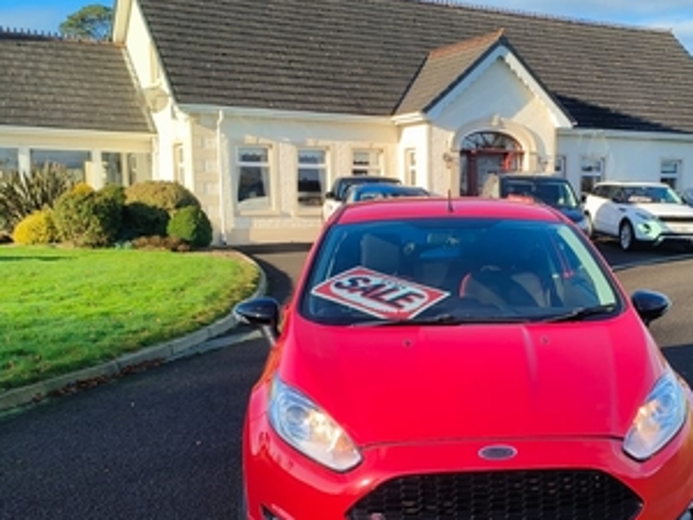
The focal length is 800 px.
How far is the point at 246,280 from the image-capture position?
13.3 meters

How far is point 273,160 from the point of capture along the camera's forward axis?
76.4 feet

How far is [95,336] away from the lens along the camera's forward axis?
9.03 m

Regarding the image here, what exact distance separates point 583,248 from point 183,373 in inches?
183

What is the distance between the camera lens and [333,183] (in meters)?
22.7

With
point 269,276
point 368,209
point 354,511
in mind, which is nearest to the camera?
point 354,511

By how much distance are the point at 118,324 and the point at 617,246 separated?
14332 millimetres

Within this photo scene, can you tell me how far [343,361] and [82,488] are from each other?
2.44m

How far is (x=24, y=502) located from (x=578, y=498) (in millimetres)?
3486

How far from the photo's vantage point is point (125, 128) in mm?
25839

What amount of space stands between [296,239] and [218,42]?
608 cm

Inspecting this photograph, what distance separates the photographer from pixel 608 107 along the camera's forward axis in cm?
2729

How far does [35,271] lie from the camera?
14430mm

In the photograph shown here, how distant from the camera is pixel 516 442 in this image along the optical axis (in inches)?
111

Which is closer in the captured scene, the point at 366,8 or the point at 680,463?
the point at 680,463

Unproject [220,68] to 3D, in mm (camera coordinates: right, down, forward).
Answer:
(-3361, -5248, 23669)

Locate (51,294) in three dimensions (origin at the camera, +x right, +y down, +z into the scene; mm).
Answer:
(-4008, 519, 11865)

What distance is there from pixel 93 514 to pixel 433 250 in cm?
242

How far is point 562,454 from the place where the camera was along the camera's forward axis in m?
2.79

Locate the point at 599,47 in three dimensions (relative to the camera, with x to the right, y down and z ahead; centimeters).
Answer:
(963, -807, 3027)

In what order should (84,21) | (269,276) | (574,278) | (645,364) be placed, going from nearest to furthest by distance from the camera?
(645,364)
(574,278)
(269,276)
(84,21)

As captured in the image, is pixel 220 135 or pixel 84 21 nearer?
pixel 220 135

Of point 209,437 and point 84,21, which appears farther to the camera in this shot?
point 84,21
